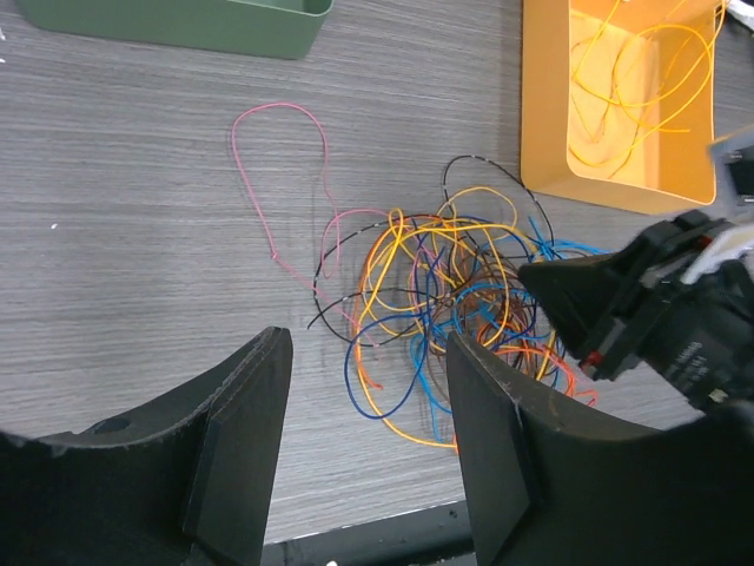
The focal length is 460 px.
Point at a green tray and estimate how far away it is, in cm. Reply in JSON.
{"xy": [268, 28], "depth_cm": 29.5}
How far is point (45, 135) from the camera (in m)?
0.279
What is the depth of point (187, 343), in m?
0.302
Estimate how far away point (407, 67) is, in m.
0.377
